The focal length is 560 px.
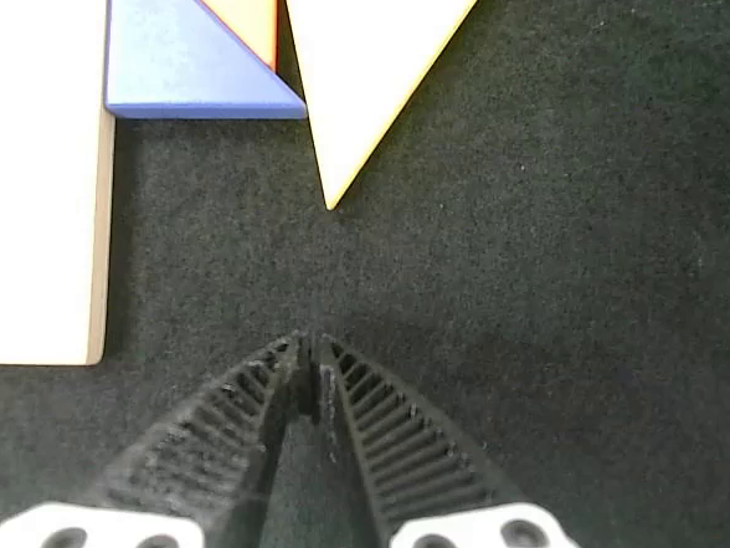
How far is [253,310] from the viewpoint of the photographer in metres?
0.139

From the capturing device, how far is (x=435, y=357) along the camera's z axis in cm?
14.0

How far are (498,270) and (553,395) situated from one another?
34mm

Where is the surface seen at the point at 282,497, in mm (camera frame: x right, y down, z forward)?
(-20, 54, 137)

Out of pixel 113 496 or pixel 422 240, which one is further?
pixel 422 240

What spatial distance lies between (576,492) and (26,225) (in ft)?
0.492

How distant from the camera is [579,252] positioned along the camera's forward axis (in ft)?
0.474

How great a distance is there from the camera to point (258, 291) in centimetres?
14.0

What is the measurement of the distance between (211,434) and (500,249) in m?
0.083

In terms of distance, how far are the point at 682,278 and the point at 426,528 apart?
104 mm

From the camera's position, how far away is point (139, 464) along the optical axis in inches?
3.43

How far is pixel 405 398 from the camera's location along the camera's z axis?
0.351ft

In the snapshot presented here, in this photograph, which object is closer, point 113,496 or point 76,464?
point 113,496

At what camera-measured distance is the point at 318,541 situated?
0.136m

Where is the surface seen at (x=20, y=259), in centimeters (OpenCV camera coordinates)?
(-8.4, -0.4, 13.5)

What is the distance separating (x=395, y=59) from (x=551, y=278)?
0.068 metres

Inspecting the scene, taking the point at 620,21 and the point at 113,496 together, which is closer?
the point at 113,496

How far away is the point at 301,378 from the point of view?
0.402ft

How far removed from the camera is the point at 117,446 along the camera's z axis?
0.138 meters

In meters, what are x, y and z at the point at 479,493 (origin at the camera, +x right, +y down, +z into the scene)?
(0.017, 0.033, 0.086)

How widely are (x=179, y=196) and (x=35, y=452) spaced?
0.236ft
